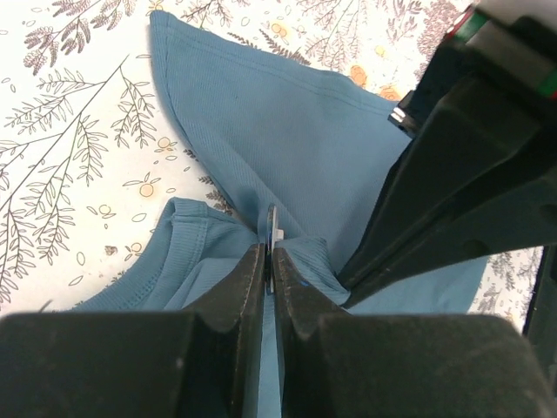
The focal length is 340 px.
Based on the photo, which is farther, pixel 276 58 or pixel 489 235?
pixel 276 58

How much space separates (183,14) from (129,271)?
0.185 m

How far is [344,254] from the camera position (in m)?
0.261

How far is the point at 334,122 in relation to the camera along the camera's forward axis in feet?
0.932

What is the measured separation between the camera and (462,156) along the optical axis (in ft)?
0.302

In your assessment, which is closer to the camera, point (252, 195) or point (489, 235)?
point (489, 235)

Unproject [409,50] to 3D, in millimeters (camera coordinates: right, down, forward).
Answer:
(139, -162, 341)

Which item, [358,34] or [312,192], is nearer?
[312,192]

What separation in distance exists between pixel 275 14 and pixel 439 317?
0.301m

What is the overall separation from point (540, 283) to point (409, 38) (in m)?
0.290

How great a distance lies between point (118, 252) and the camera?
197mm

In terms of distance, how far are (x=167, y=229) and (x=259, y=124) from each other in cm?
10.7

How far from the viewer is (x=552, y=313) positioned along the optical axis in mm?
355

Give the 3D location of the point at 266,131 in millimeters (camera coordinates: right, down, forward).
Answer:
(-4, -62, 260)

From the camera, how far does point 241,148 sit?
248 mm

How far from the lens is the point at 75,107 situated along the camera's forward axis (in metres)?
0.203

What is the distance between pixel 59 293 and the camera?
0.181 meters

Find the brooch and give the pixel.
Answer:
(271, 228)
